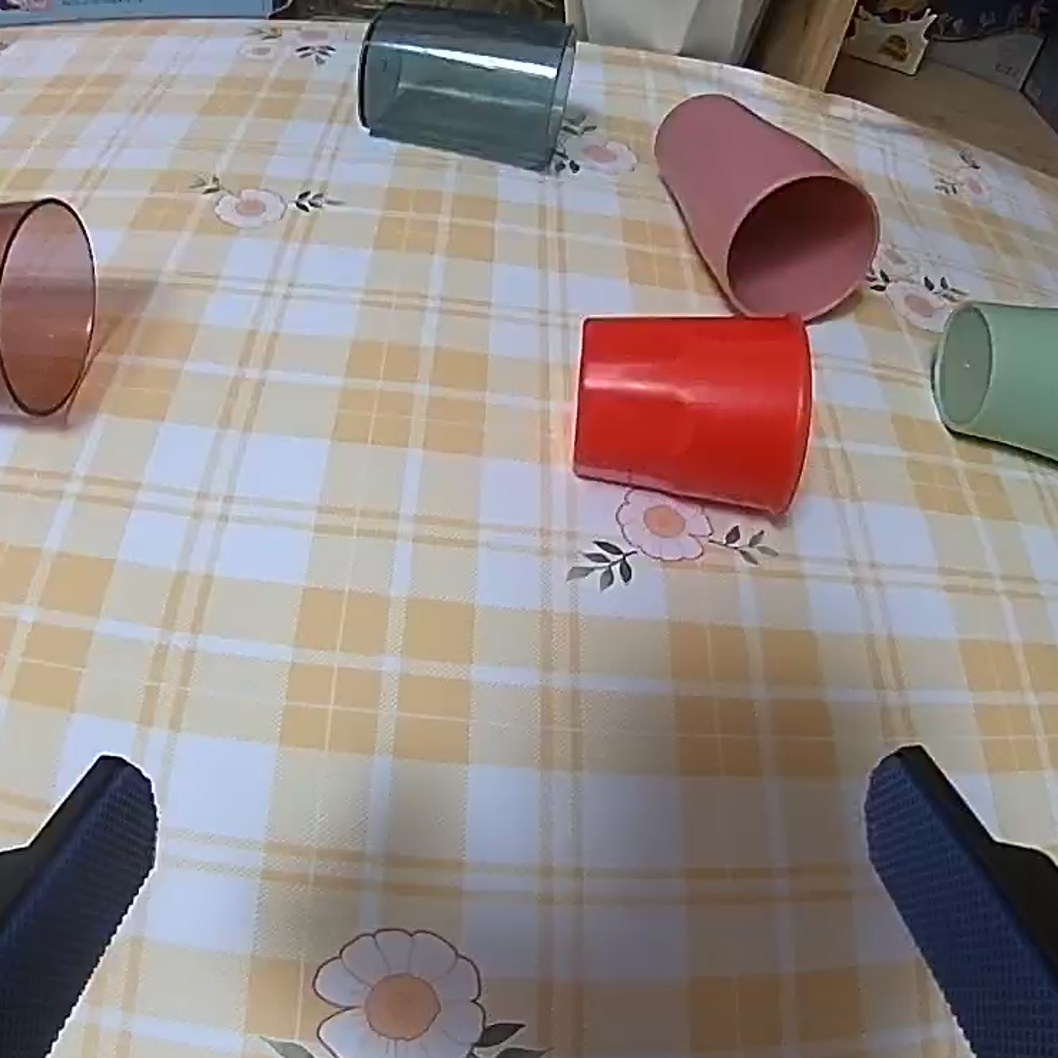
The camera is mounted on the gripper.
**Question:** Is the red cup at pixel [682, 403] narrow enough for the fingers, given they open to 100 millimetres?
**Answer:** Yes

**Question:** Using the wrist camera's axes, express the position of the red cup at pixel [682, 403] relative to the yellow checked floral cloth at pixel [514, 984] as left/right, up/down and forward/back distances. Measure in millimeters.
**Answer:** Right by 48 millimetres, up by 143 millimetres and forward by 60 millimetres

